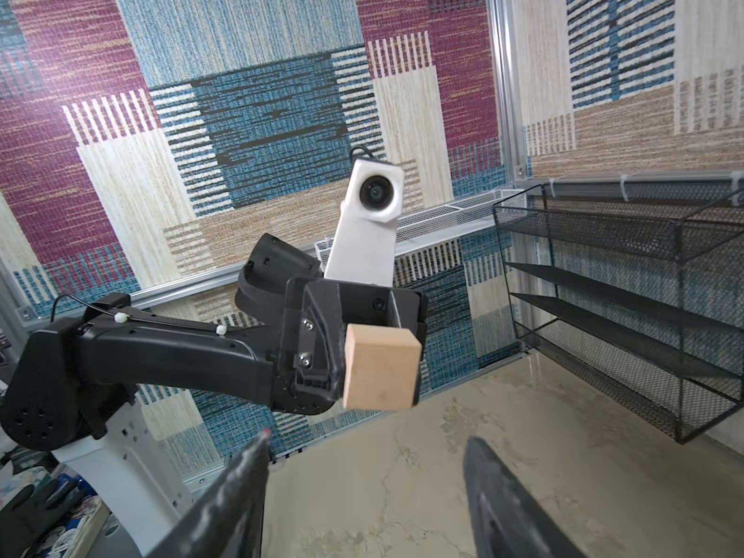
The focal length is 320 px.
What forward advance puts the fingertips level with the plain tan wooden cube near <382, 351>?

around 40 millimeters

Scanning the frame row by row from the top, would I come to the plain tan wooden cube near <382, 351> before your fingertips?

yes

